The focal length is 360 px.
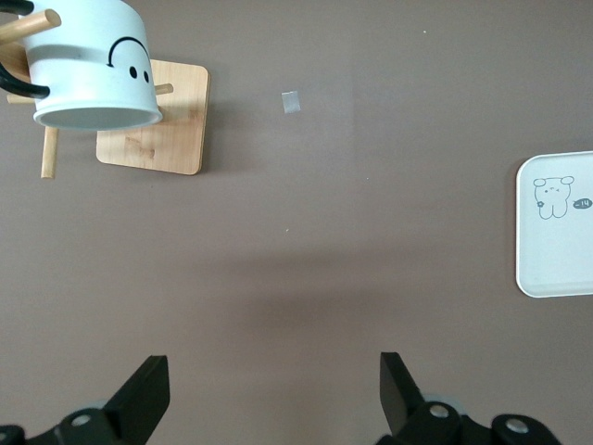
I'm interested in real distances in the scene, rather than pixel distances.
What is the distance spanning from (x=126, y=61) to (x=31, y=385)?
2.032ft

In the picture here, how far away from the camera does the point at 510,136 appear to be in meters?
0.53

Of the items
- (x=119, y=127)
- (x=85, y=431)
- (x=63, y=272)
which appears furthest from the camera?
(x=63, y=272)

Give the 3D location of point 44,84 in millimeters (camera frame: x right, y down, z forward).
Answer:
(-187, -104, 261)

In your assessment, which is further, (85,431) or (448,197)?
(448,197)

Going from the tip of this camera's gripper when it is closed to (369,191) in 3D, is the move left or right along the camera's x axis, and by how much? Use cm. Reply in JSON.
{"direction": "right", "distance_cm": 11.7}

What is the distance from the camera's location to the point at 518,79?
52.0cm

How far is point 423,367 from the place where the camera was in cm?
58.5

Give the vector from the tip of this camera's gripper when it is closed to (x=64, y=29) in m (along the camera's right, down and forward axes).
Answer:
(-0.158, -0.203, 0.090)

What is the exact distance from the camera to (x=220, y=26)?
1.723ft

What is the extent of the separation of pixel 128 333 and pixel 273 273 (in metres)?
0.27

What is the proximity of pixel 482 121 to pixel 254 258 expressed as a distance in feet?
1.32

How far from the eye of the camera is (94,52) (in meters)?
0.26

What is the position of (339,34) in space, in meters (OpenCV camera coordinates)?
(0.058, -0.280, 0.521)

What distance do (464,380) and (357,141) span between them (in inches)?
16.79

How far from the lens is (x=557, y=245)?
547 millimetres

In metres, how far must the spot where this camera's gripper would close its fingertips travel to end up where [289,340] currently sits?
0.44

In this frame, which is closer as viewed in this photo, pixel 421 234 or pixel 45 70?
pixel 45 70

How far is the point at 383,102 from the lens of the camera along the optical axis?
0.53 meters

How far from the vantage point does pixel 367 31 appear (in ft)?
1.70

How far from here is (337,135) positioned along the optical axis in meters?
0.54

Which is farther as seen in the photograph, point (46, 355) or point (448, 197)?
point (46, 355)

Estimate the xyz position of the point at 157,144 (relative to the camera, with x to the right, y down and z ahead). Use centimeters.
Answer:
(-21.6, -12.5, 54.4)

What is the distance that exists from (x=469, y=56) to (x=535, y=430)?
1.816ft

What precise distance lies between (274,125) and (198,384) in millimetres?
445

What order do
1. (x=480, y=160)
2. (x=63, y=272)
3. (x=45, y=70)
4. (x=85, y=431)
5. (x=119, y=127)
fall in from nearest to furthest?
(x=85, y=431) < (x=45, y=70) < (x=119, y=127) < (x=480, y=160) < (x=63, y=272)

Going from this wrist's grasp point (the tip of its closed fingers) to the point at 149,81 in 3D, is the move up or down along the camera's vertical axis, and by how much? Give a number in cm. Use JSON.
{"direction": "up", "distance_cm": 18.5}
